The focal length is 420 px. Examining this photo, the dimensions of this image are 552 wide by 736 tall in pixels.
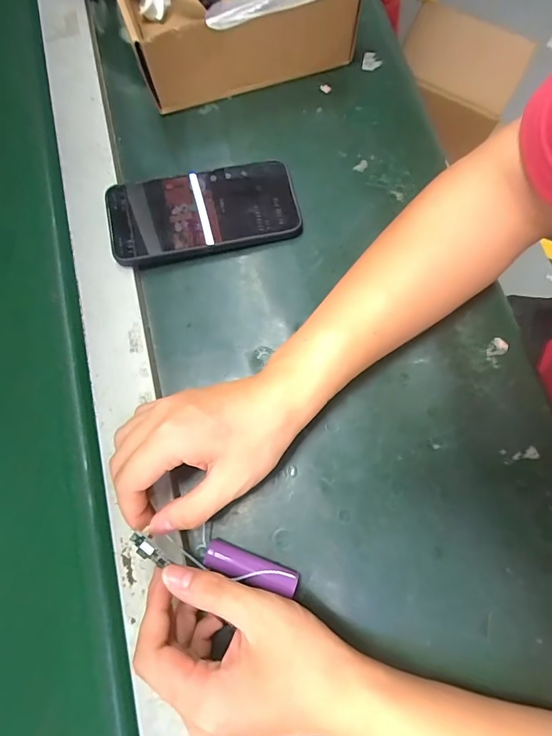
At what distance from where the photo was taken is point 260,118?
1.297 feet

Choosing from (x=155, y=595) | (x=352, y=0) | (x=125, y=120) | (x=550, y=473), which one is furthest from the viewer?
(x=125, y=120)

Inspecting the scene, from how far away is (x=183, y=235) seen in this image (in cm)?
35.5

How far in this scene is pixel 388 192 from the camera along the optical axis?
379 mm

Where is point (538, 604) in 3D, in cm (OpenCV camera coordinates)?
(18.3, 16.5, 29.1)

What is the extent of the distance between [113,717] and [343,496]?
0.222 metres

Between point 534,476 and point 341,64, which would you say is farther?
point 341,64

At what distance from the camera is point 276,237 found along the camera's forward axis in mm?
364

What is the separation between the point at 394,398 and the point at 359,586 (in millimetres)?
140

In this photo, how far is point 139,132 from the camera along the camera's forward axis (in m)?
0.399

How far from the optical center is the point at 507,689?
0.901ft

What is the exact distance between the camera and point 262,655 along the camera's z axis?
22.8 centimetres

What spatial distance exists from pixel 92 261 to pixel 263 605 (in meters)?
0.296

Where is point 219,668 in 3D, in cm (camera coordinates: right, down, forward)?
(-3.0, 16.1, 22.3)

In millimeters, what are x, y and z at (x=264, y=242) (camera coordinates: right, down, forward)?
(-10, -109, 364)

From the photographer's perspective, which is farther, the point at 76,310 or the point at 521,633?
the point at 76,310

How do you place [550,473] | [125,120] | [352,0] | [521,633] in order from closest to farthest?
[521,633], [550,473], [352,0], [125,120]

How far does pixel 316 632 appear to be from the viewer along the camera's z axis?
0.797 ft

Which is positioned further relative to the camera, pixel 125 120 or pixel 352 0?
pixel 125 120

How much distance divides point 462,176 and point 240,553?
0.310m

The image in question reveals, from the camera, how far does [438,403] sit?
0.328m

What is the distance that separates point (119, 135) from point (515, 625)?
523mm

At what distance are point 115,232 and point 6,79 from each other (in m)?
0.216
